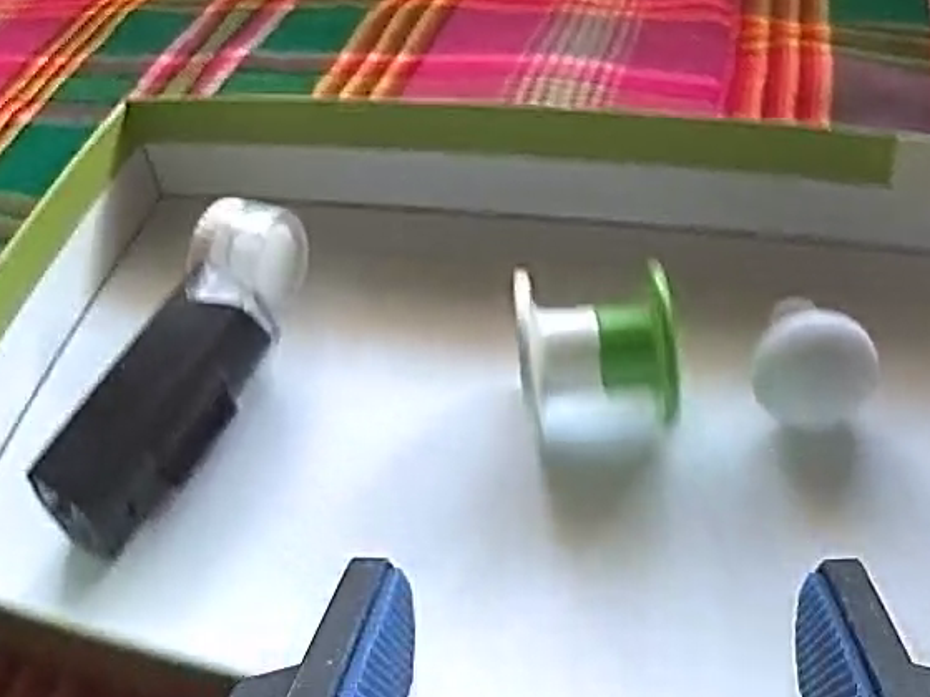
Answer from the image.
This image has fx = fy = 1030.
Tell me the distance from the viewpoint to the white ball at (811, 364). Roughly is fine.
Around 8 inches.
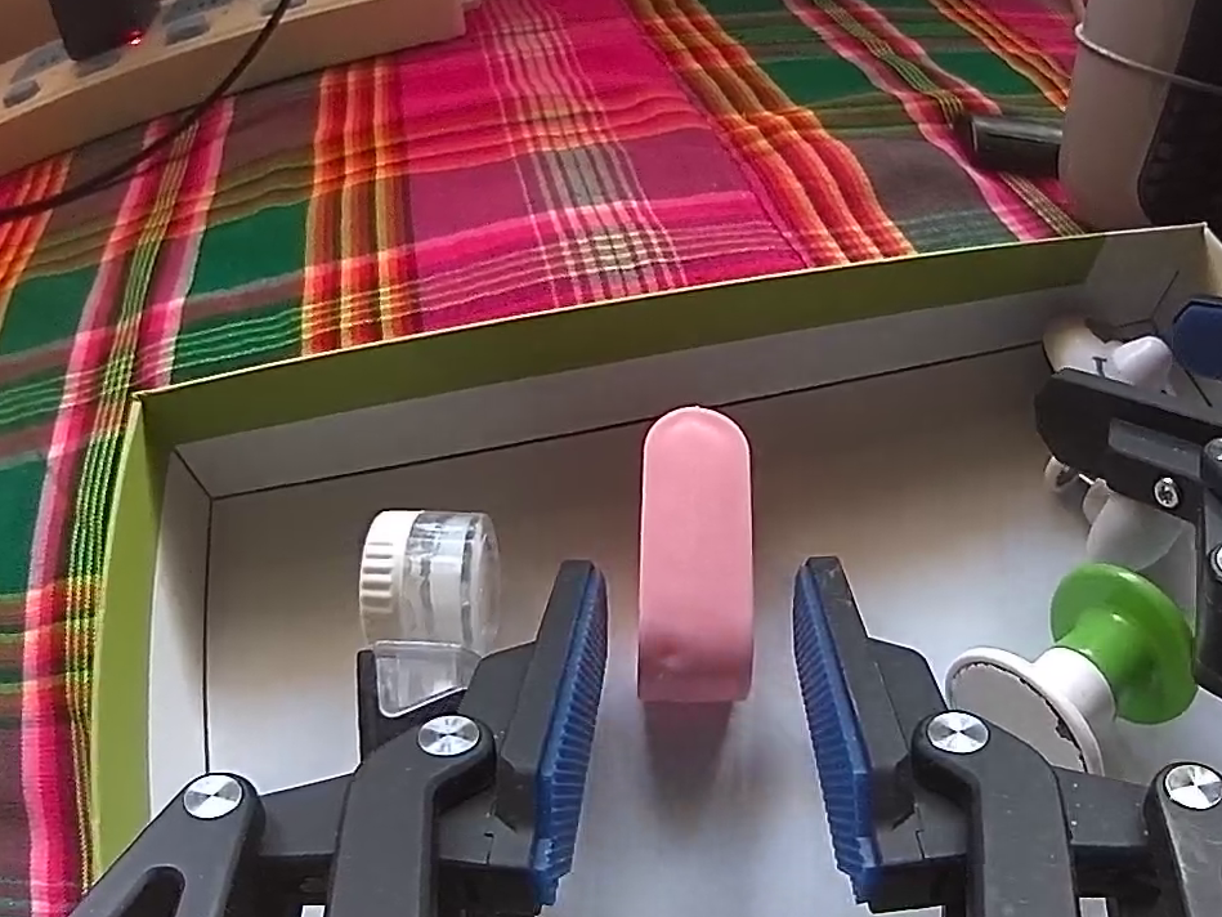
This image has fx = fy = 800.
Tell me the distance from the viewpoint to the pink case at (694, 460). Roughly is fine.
Around 5 inches.
